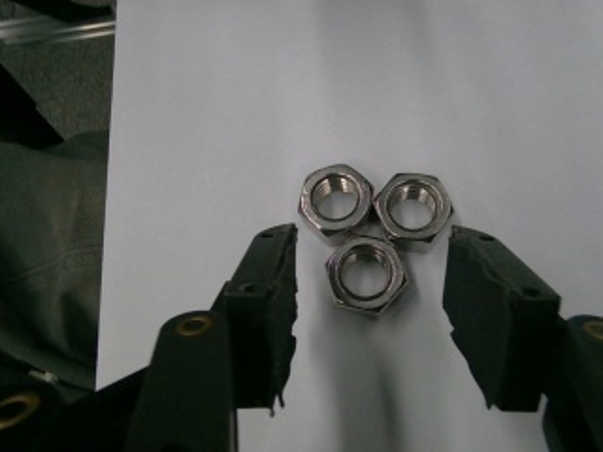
What's the minimum gripper opening that fits around the small metal nut located at 360,249? [millimetres] -> 20 mm.
